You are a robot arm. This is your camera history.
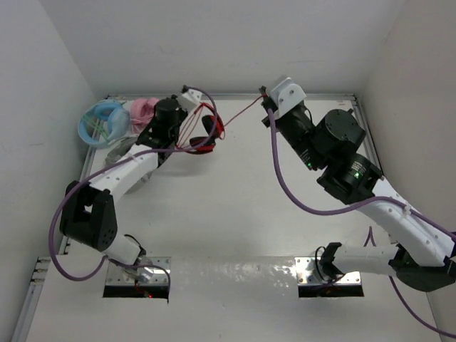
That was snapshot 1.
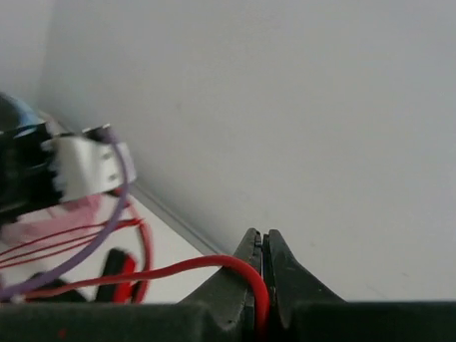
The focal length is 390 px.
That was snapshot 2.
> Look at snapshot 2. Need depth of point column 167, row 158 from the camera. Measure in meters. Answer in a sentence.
That's 0.889 m.
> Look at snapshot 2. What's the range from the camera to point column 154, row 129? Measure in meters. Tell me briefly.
0.881 m from the camera.
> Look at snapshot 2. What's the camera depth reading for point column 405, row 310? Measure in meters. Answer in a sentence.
I'd say 0.032 m.
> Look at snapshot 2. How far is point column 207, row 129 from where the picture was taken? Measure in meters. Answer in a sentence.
It's roughly 0.813 m from the lens.
